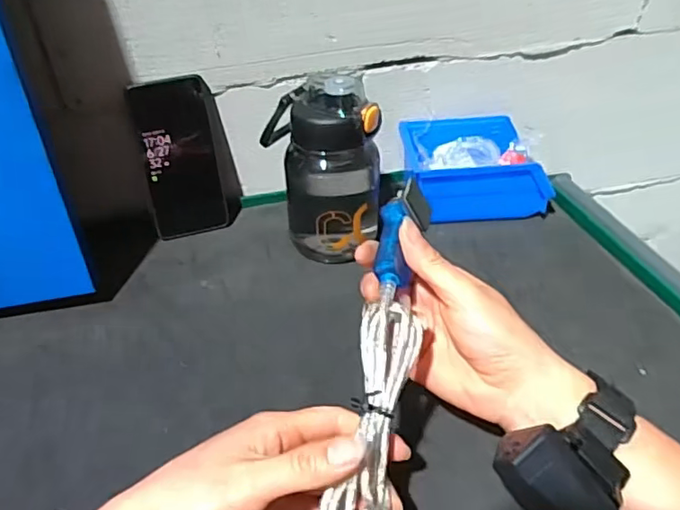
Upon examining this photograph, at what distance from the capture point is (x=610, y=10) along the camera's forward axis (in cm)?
60.5

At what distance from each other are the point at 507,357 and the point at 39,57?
44.3cm

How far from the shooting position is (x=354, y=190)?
0.464 meters

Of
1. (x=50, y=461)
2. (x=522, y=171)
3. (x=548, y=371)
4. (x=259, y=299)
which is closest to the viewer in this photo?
(x=548, y=371)

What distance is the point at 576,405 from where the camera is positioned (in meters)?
0.329

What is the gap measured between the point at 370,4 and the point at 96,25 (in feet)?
0.856

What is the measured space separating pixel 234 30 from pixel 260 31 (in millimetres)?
25

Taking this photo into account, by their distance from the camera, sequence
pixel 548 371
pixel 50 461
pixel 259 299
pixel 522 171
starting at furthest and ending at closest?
pixel 522 171 → pixel 259 299 → pixel 50 461 → pixel 548 371

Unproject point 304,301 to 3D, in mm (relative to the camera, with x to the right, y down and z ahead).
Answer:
(-33, 40, 499)

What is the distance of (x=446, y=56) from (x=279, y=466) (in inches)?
17.75

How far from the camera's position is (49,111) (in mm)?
482

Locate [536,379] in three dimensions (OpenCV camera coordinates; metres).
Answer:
(0.110, 0.070, 0.336)

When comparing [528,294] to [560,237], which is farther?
[560,237]

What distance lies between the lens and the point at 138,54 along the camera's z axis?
49.5 cm

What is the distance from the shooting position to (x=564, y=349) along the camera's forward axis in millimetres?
462

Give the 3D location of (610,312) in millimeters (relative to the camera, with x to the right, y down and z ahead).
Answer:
(220, 46, 492)

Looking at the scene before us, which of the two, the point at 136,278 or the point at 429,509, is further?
the point at 136,278

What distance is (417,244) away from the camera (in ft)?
1.154

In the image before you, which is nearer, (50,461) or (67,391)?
(50,461)

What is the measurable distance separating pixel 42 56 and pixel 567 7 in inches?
20.14

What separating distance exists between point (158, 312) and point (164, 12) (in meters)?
0.269

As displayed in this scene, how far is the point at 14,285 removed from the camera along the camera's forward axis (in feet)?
2.970

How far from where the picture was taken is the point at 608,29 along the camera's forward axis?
2.019 ft
